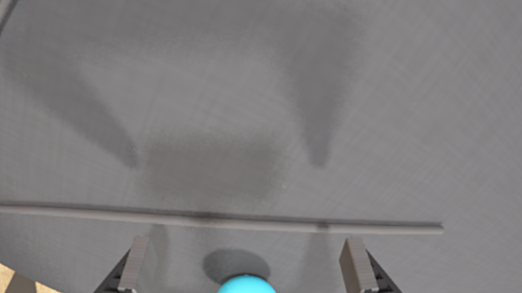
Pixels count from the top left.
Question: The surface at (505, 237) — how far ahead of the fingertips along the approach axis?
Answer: 4.9 cm

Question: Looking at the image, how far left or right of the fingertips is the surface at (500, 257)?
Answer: 28.2 cm to the right

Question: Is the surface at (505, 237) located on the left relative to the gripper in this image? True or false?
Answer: false

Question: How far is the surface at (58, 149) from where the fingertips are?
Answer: 13.1 cm

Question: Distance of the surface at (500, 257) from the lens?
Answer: 25.2 cm

